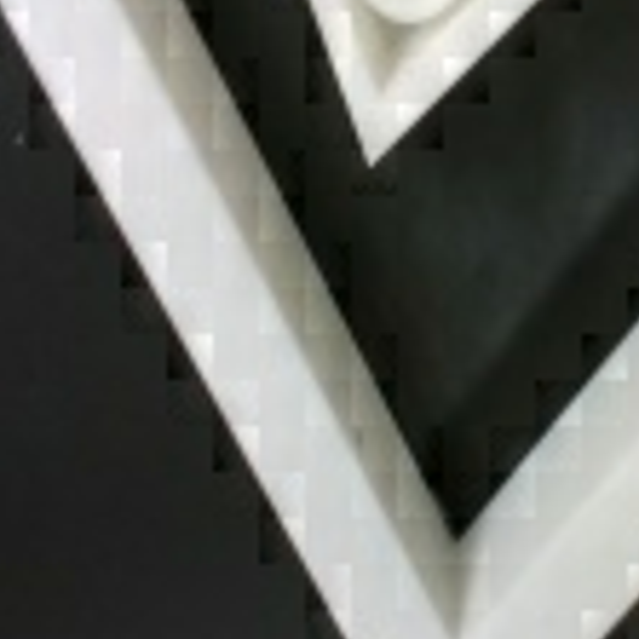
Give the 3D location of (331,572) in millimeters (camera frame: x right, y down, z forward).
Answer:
(3, 34, 219)

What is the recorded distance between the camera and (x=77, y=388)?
0.822ft

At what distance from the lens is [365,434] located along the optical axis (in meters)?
0.219

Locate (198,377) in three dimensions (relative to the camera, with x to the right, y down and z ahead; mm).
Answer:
(-31, 8, 245)

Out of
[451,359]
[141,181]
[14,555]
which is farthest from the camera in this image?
[14,555]

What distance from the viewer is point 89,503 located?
25.8 centimetres

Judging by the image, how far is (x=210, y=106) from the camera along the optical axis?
213 mm

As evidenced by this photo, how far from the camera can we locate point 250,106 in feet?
0.738

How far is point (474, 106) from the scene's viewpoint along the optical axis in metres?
0.217

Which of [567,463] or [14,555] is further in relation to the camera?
[14,555]

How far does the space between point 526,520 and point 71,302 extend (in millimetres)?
120

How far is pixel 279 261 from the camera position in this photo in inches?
8.41

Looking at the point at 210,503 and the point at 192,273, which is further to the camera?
the point at 210,503

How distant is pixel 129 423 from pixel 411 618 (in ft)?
0.270

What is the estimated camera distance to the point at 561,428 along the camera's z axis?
228mm

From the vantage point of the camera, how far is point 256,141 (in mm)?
226

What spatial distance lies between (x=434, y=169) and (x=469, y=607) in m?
0.062

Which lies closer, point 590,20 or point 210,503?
point 590,20

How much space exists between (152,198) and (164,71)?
0.016m

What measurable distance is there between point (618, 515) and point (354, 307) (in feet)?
0.236

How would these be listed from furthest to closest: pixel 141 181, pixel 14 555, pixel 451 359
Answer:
pixel 14 555 → pixel 451 359 → pixel 141 181

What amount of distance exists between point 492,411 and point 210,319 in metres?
0.074

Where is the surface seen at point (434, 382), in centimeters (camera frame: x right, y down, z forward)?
(3.0, 0.9, 23.3)
